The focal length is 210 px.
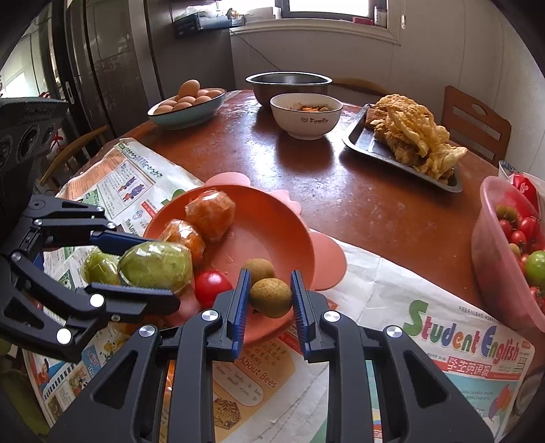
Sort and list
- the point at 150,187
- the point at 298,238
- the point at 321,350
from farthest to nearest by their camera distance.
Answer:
the point at 150,187 > the point at 298,238 > the point at 321,350

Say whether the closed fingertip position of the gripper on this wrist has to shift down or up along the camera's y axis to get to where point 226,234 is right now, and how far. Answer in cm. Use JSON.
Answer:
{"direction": "up", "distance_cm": 2.8}

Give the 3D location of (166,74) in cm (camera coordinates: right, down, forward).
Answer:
(-43.2, -62.3, 61.9)

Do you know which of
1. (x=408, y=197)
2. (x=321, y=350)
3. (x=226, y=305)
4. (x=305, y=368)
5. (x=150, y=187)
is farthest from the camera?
(x=150, y=187)

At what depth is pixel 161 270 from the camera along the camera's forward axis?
11.1 cm

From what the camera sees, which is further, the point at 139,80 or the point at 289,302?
the point at 139,80

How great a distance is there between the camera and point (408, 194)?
0.22 metres

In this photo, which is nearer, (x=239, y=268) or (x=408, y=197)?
(x=239, y=268)

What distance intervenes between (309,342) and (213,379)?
3.61 inches

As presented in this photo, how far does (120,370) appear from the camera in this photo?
0.04 metres

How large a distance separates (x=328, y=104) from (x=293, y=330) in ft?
1.13

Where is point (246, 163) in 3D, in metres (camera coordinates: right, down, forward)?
(-0.033, -0.084, 0.274)

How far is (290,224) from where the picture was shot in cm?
17.2

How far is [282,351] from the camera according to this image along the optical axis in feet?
0.41

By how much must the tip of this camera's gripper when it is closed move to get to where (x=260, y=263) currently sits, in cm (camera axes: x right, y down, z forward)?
(-0.8, -1.0, 1.1)

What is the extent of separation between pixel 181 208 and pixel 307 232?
122 millimetres

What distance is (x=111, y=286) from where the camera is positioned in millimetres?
82

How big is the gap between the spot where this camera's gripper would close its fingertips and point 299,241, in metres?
0.05

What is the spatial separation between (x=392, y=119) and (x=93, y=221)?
38.9cm

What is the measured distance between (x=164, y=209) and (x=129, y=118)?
951mm

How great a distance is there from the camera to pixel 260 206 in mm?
192

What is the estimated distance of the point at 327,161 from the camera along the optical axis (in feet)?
0.88

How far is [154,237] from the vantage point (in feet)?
0.56

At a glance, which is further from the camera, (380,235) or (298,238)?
(380,235)

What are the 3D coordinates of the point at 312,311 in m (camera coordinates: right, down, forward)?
(0.019, 0.038, 0.085)

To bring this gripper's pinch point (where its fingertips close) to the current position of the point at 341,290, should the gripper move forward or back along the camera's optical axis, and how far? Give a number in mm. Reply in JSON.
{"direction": "forward", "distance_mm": 21}

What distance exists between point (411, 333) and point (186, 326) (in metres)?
0.16
